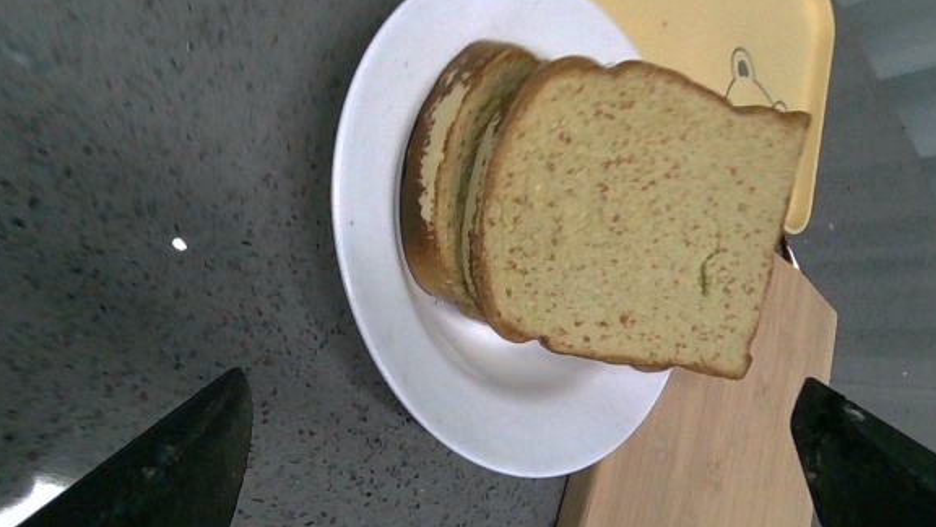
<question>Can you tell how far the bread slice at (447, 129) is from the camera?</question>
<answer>Approx. 8.7 inches</answer>
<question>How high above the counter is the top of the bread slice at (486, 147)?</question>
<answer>Approx. 1.8 inches</answer>
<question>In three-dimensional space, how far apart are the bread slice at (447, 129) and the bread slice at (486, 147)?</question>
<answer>Approx. 0.6 inches</answer>
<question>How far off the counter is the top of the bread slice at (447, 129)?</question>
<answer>Approx. 1.7 inches</answer>
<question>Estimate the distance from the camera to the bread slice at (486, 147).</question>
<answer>Approx. 8.6 inches</answer>
